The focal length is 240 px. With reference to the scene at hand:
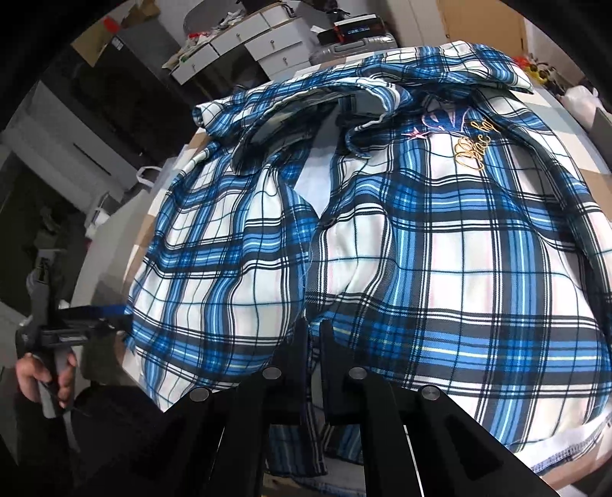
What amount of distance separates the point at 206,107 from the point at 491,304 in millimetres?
426

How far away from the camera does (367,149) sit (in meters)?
0.199

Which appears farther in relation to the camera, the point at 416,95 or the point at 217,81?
the point at 217,81

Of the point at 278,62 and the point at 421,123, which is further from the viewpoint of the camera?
the point at 278,62

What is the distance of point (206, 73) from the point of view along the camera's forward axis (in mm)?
1218

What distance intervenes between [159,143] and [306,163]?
7.660 ft

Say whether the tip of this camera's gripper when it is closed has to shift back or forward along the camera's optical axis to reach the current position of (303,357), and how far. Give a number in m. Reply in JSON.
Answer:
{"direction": "back", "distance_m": 0.038}

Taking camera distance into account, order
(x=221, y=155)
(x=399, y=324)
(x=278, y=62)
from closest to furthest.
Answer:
(x=399, y=324), (x=221, y=155), (x=278, y=62)

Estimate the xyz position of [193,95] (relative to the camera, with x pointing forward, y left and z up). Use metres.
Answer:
(1.315, 0.895, 1.279)

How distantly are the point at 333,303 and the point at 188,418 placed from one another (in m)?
0.101

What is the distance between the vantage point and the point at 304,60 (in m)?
1.049

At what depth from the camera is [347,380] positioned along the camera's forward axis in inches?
3.02

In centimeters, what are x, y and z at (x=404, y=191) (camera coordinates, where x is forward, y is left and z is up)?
(16.1, -7.0, 5.3)

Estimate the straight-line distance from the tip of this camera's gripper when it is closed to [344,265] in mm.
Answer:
43

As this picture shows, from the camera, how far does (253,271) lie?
0.185 metres

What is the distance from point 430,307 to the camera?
0.402 feet

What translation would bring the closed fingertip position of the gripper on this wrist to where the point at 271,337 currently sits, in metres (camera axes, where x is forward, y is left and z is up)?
(0.034, 0.029, -0.018)

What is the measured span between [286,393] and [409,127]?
9.16 inches

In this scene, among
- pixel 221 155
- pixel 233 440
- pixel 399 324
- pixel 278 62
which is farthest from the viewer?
pixel 278 62

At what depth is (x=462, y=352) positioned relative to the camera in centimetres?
10.4

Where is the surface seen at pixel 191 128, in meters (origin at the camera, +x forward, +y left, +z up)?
(1.575, 1.004, 1.126)

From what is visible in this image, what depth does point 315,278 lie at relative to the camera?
0.491 feet

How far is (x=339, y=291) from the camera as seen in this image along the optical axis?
0.141 metres

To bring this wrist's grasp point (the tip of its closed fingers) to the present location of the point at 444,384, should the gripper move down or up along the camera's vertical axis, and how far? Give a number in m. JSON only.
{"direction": "down", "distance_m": 0.029}

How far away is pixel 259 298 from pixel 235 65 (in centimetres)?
185.9

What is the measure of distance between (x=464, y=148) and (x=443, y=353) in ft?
0.546

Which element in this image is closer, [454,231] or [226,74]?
[454,231]
